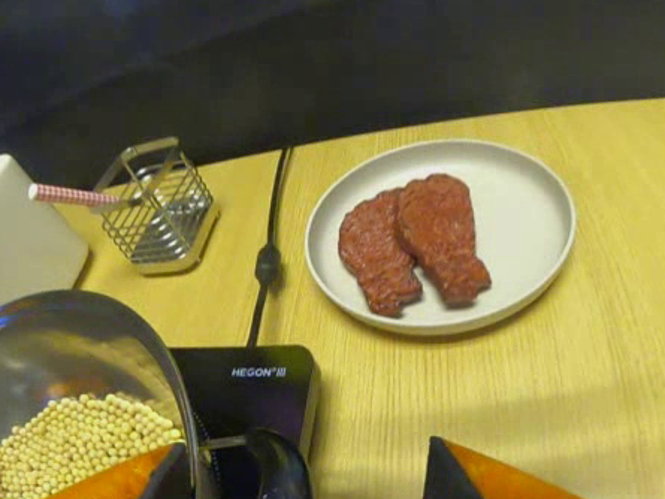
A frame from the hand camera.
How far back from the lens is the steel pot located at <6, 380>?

24.0 cm

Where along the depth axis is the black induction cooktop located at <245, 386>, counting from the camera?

25.5 cm

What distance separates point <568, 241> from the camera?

30.0 cm

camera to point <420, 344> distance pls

31.5 cm

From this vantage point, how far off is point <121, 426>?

21.9 cm

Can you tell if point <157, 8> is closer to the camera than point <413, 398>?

no

